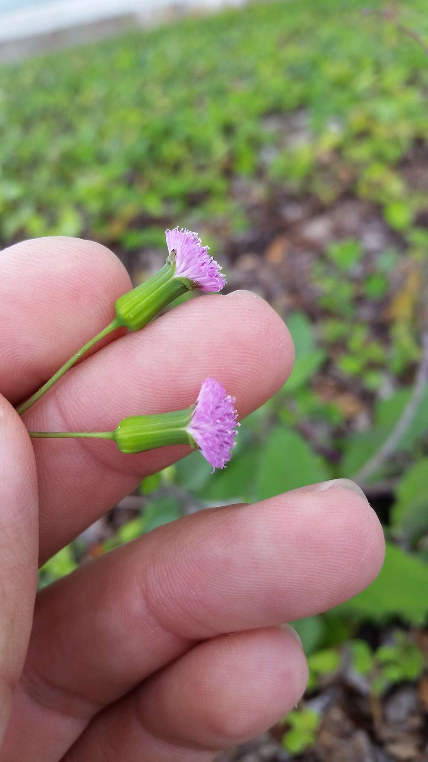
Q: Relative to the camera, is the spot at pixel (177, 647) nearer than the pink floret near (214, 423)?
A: no
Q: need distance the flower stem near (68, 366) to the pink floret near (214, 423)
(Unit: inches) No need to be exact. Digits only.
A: 1
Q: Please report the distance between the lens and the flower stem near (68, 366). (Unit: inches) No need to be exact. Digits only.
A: 5
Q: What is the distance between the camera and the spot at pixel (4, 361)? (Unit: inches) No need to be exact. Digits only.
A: 5
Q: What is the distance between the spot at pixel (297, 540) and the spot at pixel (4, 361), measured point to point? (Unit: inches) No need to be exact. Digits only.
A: 2
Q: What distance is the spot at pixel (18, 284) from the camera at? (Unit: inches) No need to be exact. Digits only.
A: 5
